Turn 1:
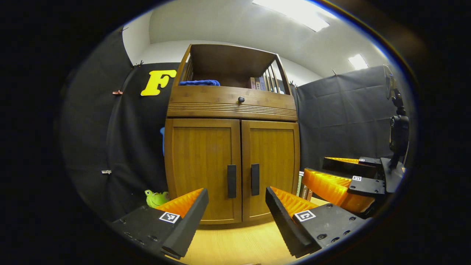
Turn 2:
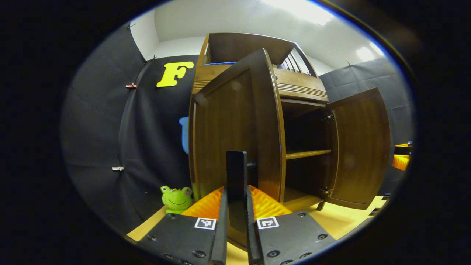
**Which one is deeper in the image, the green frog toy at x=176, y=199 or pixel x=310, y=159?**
pixel x=310, y=159

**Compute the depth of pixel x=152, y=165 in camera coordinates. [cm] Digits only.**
67.9

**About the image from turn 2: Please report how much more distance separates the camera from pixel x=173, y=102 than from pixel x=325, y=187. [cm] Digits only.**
38.6

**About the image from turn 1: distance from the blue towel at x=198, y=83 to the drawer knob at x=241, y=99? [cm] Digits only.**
22.5

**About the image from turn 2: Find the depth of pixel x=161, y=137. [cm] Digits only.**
71.9

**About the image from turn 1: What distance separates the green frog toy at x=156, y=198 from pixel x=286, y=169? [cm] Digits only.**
64.7

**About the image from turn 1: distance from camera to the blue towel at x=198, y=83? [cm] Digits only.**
48.4

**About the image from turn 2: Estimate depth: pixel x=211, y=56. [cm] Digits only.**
70.4

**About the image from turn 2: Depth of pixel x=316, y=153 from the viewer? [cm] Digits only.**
37.6

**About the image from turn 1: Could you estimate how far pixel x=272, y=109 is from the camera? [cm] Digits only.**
48.2

